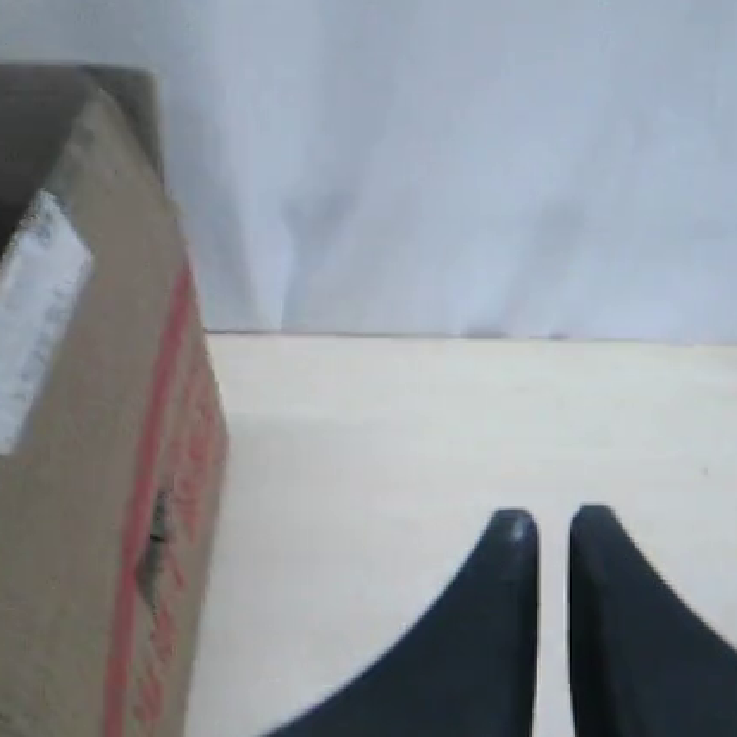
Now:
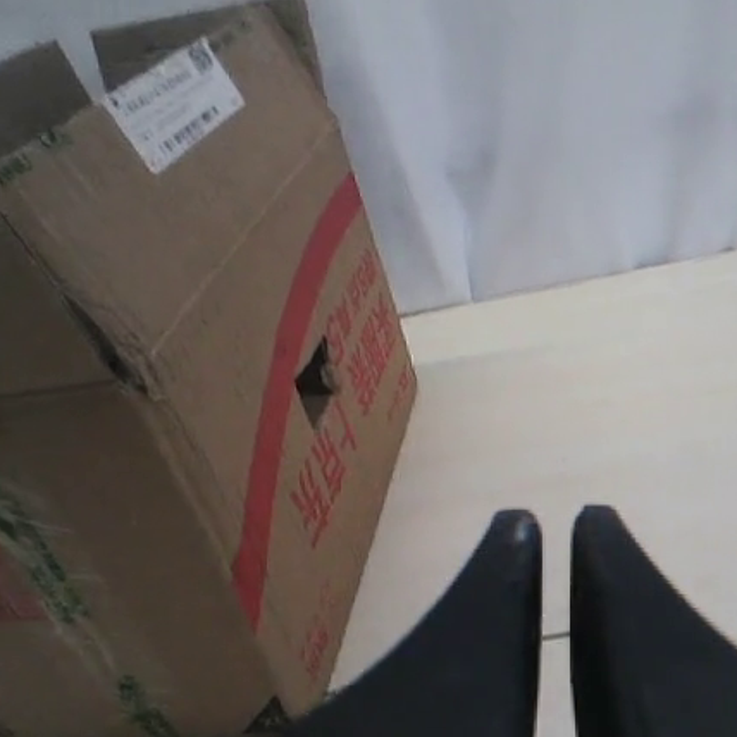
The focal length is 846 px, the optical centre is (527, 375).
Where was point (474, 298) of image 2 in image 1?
[285, 330]
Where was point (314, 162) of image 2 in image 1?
[153, 291]
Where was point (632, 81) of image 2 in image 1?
[510, 175]
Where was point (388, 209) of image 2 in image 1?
[206, 229]
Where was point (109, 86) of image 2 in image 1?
out of view
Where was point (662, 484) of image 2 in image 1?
hidden
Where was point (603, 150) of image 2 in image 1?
[462, 228]
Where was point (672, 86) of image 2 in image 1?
[547, 190]
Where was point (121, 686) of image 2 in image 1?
out of view
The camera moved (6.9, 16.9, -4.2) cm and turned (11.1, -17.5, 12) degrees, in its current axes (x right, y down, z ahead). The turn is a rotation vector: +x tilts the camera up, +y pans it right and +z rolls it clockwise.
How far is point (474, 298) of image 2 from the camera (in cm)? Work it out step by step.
Same point in image 1: (285, 330)
Lens distortion: small
Without the rotation = (285, 330) rotated by (-11.1, 17.5, -12) degrees = (560, 517)
Parallax in y = 517 − 298 = 219 px
Pixels from centre = 517 − 375 = 142 px
Depth = (focal length × move down − pixels from centre × move ahead) / parallax = (846 × 16.9 − 142 × (-4.2)) / 219 = (14297.4 − (-596.4)) / 219 = 14893.8 / 219 = 68.0 cm
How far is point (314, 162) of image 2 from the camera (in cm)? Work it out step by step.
Same point in image 1: (153, 291)
Lens distortion: small
Without the rotation = (153, 291) rotated by (-11.1, 17.5, -12) degrees = (439, 504)
Parallax in y = 504 − 162 = 342 px
Pixels from centre = 504 − 375 = 129 px
Depth = (focal length × move down − pixels from centre × move ahead) / parallax = (846 × 16.9 − 129 × (-4.2)) / 342 = (14297.4 − (-541.8)) / 342 = 14839.2 / 342 = 43.4 cm
